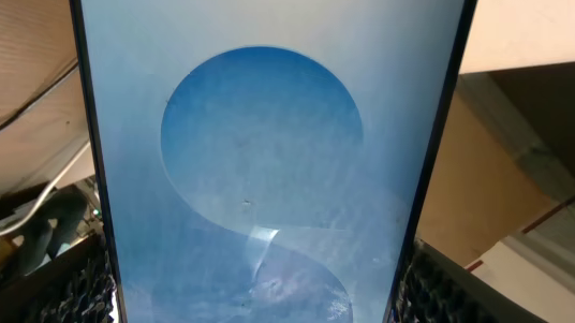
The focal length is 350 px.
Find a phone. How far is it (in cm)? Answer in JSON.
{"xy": [271, 45], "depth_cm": 6.7}
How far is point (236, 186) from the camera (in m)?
0.077
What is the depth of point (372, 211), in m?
0.079
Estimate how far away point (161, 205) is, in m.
0.079
